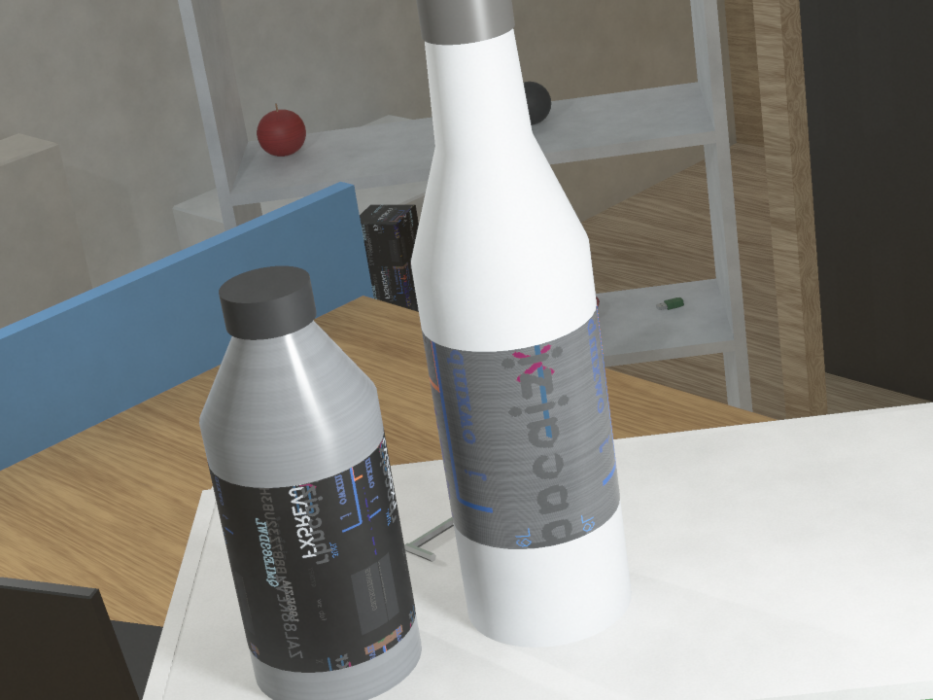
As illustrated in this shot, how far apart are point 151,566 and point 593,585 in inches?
31.94

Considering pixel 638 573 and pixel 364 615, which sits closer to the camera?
pixel 364 615

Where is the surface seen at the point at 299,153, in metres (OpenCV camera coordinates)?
(-0.213, -0.251, 2.482)

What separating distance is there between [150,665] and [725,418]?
1.633 feet

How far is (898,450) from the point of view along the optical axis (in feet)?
2.533

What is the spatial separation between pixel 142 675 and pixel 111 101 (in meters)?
2.373

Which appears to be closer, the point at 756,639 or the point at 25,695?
the point at 756,639

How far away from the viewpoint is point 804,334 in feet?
10.400

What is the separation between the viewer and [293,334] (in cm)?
62.8

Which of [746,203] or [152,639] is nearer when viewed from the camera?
[152,639]

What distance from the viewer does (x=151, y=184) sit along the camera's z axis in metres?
3.616

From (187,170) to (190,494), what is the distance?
220.6cm

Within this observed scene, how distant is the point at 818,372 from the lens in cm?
322.2

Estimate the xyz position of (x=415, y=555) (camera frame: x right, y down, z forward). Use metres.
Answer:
(-0.020, 0.079, 0.750)

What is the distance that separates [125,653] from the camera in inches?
51.43

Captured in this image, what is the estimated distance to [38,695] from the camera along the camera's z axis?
102.0 centimetres

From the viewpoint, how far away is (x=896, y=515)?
727mm
